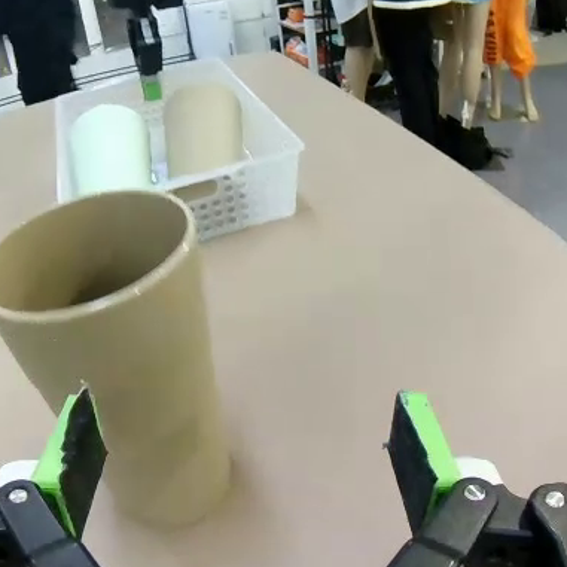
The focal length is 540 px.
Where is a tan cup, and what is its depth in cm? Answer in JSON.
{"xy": [115, 332], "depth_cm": 16.4}
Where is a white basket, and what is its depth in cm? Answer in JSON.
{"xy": [252, 192], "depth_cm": 45.8}
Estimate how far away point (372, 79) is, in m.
2.951
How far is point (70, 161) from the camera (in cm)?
50.5
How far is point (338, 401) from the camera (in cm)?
31.0
